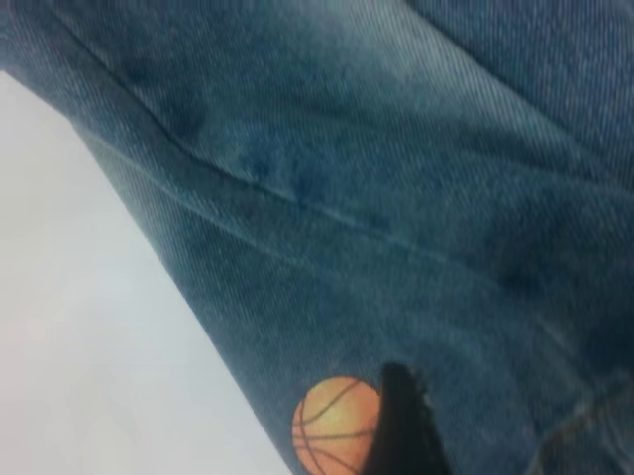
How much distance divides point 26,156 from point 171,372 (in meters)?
0.094

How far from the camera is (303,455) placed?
0.636 ft

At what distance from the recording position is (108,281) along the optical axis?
0.209 meters

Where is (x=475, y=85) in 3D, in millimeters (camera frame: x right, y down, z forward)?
(49, -48, 183)

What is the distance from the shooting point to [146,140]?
19.9 cm

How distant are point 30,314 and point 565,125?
7.42 inches

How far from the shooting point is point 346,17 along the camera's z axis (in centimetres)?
19.1

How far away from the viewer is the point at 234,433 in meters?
0.199

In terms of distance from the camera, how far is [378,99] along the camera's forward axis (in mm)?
190

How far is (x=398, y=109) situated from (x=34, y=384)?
0.158m

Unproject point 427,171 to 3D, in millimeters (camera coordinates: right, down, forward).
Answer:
(36, -22, 185)

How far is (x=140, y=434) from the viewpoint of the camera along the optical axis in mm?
207

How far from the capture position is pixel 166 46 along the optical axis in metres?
0.199

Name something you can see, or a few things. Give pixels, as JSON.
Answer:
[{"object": "emblem", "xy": [332, 425]}]

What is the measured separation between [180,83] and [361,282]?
0.089 m
